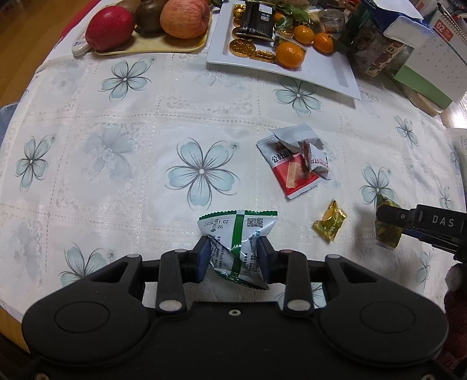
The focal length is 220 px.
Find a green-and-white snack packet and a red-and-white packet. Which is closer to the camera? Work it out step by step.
Green-and-white snack packet: at (234, 232), depth ≈ 15.0 cm
Red-and-white packet: at (291, 170), depth ≈ 24.5 cm
Compare the depths: 15.0 < 24.5
Closer to the camera: green-and-white snack packet
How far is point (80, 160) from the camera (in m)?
0.216
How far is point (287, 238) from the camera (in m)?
0.235
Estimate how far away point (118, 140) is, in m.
0.231
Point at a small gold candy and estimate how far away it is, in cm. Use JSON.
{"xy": [240, 48], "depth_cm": 28.6}
